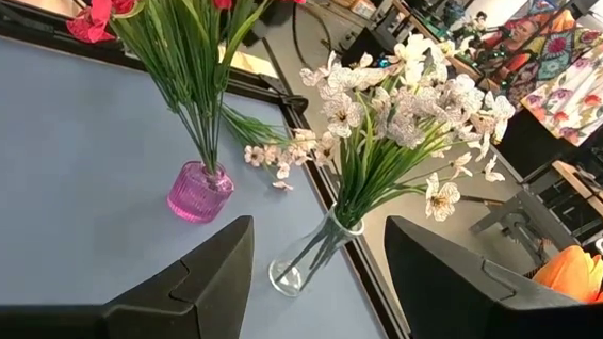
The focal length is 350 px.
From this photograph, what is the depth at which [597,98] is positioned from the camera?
3522mm

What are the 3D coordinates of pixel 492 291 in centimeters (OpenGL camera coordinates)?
(3.5, -2.2, -6.2)

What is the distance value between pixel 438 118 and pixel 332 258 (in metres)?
0.340

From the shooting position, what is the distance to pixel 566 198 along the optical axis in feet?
7.959

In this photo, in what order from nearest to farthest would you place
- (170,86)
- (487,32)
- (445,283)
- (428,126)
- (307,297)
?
(445,283)
(428,126)
(170,86)
(307,297)
(487,32)

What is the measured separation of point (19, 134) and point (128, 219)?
165 millimetres

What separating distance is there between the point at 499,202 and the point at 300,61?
2449 mm

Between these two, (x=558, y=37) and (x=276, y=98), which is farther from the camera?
(x=558, y=37)

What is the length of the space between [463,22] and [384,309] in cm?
359.1

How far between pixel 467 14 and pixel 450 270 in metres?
4.083

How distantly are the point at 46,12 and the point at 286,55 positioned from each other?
2642mm

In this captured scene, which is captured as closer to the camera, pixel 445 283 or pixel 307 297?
pixel 445 283

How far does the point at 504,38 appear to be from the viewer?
135.90 inches

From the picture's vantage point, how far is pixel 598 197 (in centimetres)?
218.6

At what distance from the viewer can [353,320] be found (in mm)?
484

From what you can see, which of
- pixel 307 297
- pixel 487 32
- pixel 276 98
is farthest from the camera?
pixel 487 32

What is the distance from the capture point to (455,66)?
297.7cm

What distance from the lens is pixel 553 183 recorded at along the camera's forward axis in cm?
247.4

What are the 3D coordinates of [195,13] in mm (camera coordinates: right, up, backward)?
(-82, 121, -266)

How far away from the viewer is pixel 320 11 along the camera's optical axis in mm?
4675

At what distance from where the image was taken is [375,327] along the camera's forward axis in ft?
1.627

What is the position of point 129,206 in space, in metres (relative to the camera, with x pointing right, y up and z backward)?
(-0.211, -0.045, -0.416)

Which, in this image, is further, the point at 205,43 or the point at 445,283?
the point at 205,43
